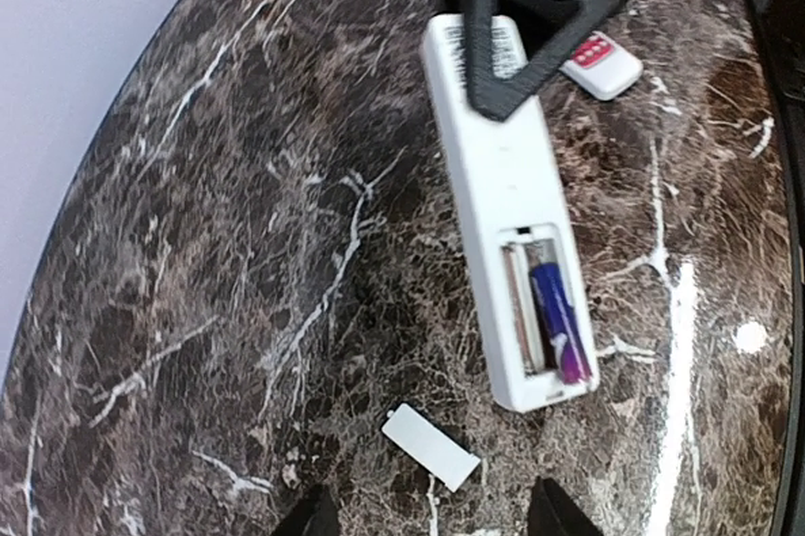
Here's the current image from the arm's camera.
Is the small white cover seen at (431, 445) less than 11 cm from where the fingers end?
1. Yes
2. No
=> 2
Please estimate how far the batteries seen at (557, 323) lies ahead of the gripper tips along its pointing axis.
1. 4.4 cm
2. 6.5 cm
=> 2
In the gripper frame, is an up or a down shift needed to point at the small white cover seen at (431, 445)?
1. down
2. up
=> 1
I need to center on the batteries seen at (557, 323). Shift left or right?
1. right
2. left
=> 1
